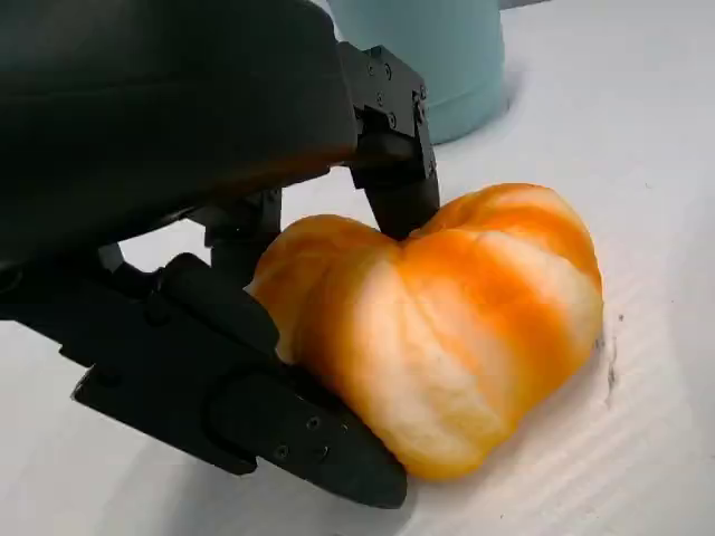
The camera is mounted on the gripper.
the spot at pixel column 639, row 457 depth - 4.1 in.
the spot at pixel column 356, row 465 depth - 3.8 in.
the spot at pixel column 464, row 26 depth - 7.4 in.
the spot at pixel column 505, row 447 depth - 4.6 in.
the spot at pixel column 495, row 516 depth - 4.1 in.
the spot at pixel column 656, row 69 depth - 8.4 in.
